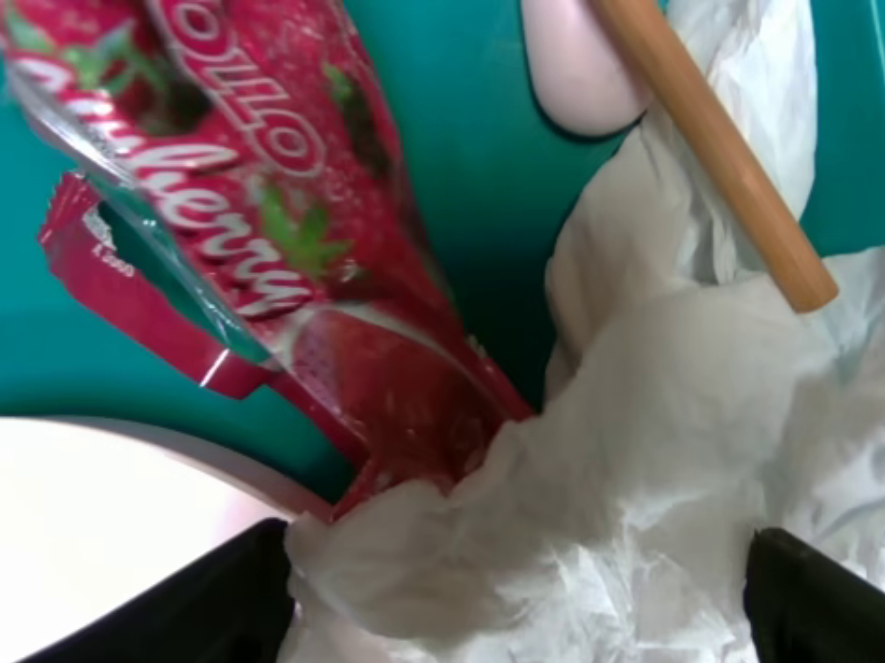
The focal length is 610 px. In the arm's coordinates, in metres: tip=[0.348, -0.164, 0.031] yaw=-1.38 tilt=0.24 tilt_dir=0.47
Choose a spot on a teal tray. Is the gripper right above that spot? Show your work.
Teal tray: pixel (27, 357)
Where the gripper would land: (518, 552)
Offset right in the image ≈ -0.110 m
Offset up in the image ≈ 0.020 m
Image right, in the arm's axes = (cos(yaw), sin(yaw)) = (cos(-1.38), sin(-1.38)) = (0.190, -0.982)
Image up, in the arm's axes = (-sin(yaw), cos(yaw)) = (0.982, 0.190)
Move = offset right · image right + offset up · image up = -0.110 · (0.190, -0.982) + 0.020 · (0.982, 0.190) = (-0.001, 0.112) m
Target = tip + move = (0.348, -0.164) + (-0.001, 0.112) = (0.347, -0.052) m
Distance to move = √((-0.001)² + 0.112²) = 0.112 m
Lined up (within 0.02 m)? 0.112 ≥ 0.02, so no
